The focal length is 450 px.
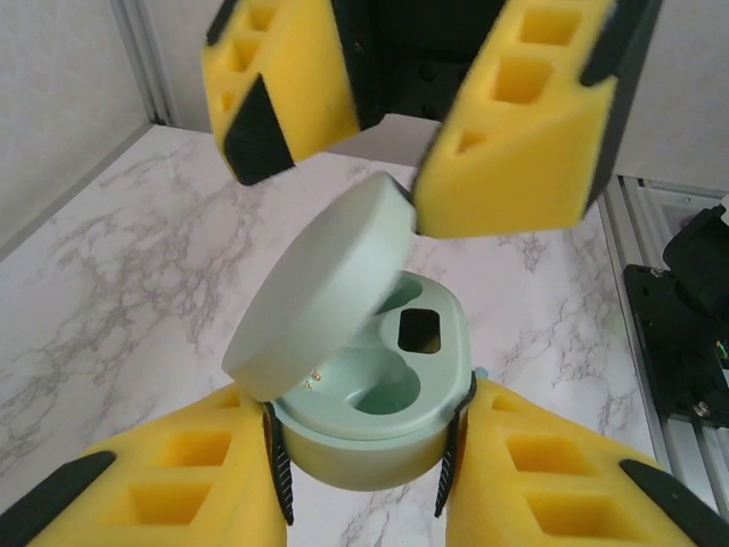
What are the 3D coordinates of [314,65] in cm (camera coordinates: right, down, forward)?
(-1.3, -5.9, 12.7)

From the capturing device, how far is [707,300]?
1.251 ft

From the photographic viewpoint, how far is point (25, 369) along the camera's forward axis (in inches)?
16.44

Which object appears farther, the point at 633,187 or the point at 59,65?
the point at 633,187

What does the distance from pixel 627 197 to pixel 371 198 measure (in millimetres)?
704

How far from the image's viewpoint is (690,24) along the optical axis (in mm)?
538

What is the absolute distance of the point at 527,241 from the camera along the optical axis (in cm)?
57.7

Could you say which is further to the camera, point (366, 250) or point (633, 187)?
point (633, 187)

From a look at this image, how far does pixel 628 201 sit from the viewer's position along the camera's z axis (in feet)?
2.14

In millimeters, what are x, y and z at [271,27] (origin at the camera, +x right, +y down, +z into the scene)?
(-23, -63, 114)

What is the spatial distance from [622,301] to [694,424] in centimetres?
14.5

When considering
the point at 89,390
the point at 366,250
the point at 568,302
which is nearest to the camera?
the point at 366,250

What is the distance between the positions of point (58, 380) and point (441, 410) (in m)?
0.46

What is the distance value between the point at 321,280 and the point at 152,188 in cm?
62.8

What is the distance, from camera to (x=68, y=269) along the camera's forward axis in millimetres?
508

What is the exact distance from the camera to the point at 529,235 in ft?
1.92

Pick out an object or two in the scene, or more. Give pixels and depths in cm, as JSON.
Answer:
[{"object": "lid", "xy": [320, 296], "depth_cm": 7.0}, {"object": "pale green case", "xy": [366, 450], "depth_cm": 7.0}]

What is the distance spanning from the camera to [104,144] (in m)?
0.69
